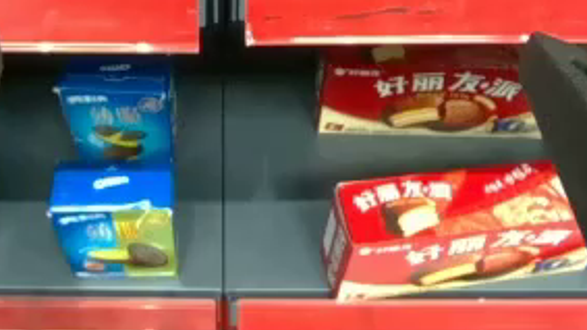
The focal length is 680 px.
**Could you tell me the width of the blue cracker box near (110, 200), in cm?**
about 9.4cm

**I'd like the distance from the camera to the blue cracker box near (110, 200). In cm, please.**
about 53.5cm

